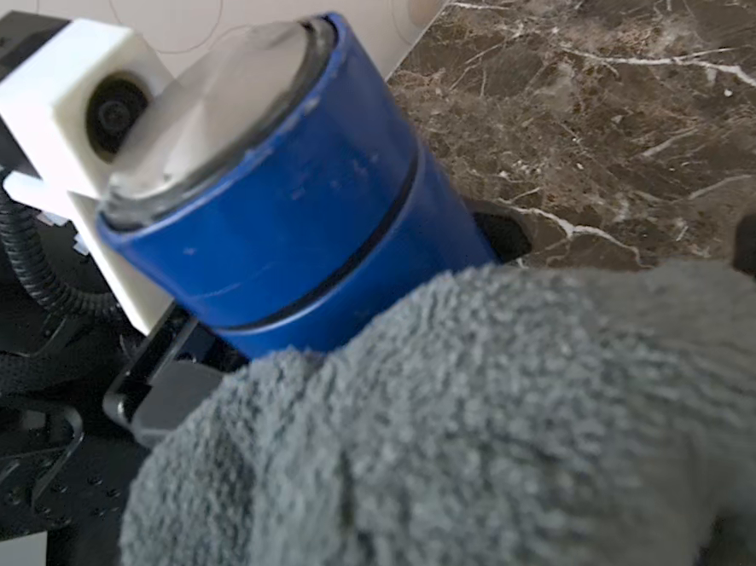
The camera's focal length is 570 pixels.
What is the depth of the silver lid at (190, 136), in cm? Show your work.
Real size: about 5.3 cm
Edge pixels: (107, 219), (305, 22)
Size in the image = sqrt((305 - 107)^2 + (219 - 22)^2) = 279 px
Depth = focal length * real size / size in the image = 570 * 5.3 / 279 = 10.8 cm
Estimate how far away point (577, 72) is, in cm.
52.7
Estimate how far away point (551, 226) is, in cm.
46.0
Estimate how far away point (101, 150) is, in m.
0.134
